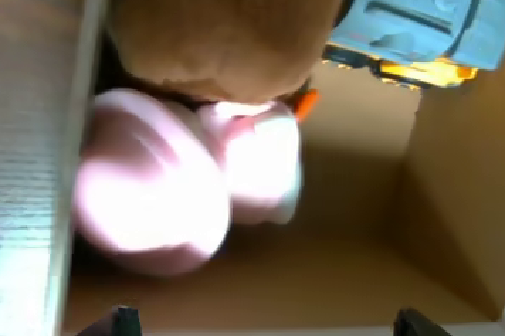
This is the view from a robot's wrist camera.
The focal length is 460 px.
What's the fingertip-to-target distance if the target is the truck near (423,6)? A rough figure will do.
5 in
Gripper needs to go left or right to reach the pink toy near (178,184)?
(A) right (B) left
(B) left
